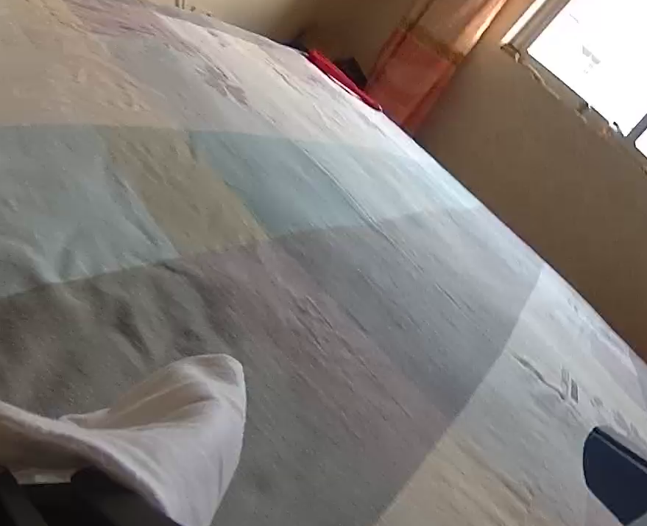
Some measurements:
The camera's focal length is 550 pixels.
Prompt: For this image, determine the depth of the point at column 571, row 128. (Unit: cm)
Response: approximately 217 cm

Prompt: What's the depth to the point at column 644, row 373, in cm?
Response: approximately 112 cm

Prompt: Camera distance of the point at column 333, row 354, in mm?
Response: approximately 428 mm

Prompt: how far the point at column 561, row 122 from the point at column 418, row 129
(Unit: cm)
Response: approximately 65 cm

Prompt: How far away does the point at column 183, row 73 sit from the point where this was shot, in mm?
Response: approximately 720 mm

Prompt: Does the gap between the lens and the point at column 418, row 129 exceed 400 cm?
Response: no

